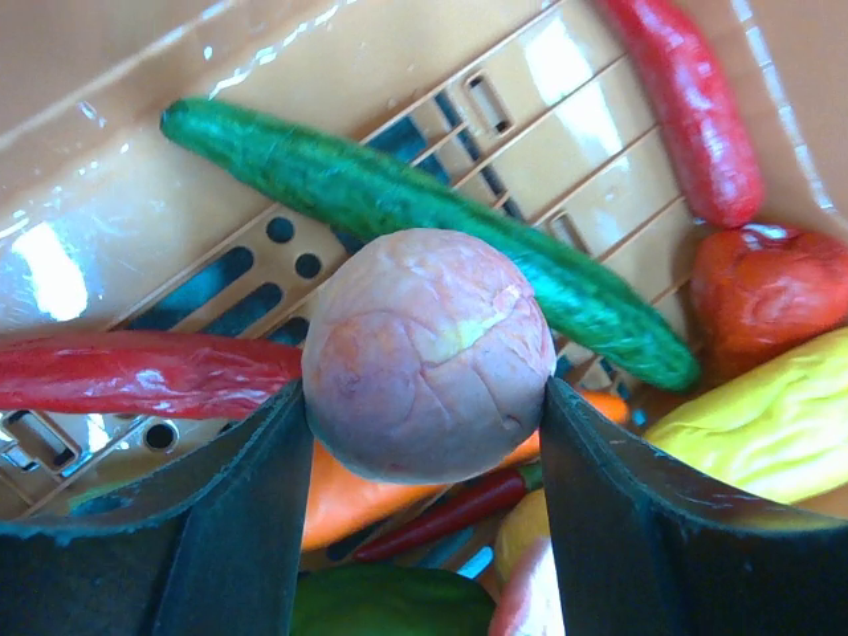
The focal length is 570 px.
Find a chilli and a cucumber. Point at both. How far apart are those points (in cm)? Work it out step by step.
Chilli: pixel (90, 371), depth ≈ 16.0 cm
Cucumber: pixel (300, 166), depth ≈ 17.2 cm
Gap across the image ≈ 8.3 cm
Depth gap = 17.2 - 16.0 = 1.2 cm
Distance = sqrt(gap across the image^2 + depth gap^2) = sqrt(8.3^2 + 1.2^2) = 8.4 cm
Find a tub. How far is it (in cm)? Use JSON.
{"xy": [62, 131], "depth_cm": 17.5}
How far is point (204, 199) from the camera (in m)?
0.19
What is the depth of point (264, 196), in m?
0.20
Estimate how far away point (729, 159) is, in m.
0.22
